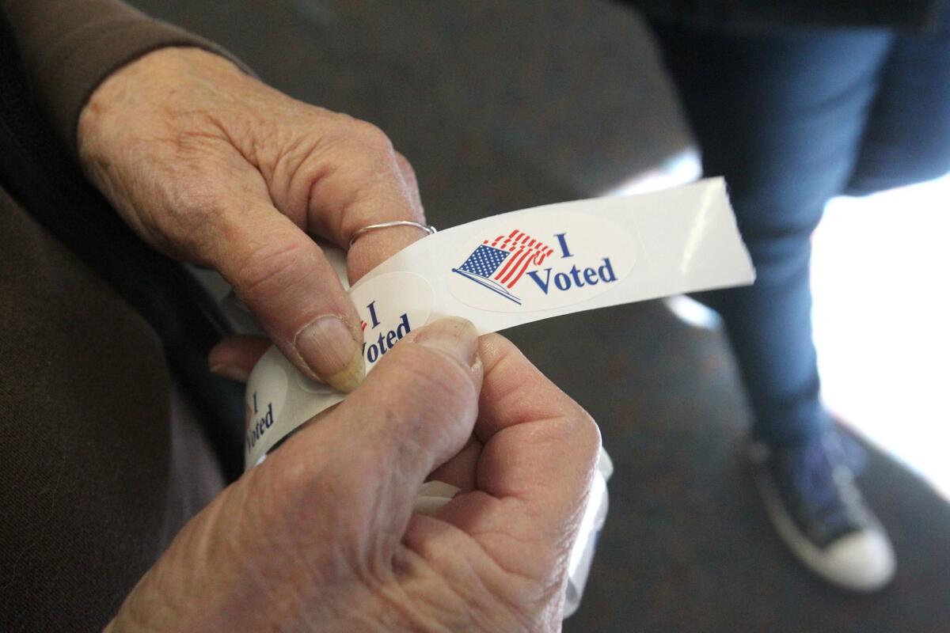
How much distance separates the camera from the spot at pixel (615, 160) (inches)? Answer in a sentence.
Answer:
The spot at pixel (615, 160) lies at roughly 49.4 in from the camera.
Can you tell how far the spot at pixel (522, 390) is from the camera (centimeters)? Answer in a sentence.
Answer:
Relative to the camera, the spot at pixel (522, 390) sits at a depth of 45.6 cm.
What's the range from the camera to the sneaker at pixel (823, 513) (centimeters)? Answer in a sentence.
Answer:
Relative to the camera, the sneaker at pixel (823, 513) sits at a depth of 98.4 cm.
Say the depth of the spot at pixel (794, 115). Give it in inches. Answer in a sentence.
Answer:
The z-distance from the camera to the spot at pixel (794, 115) is 26.4 in.
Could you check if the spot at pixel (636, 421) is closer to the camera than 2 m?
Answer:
Yep.
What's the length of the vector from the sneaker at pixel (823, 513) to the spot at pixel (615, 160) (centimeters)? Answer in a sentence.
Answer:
The segment joining the sneaker at pixel (823, 513) and the spot at pixel (615, 160) has a length of 51.4 cm.
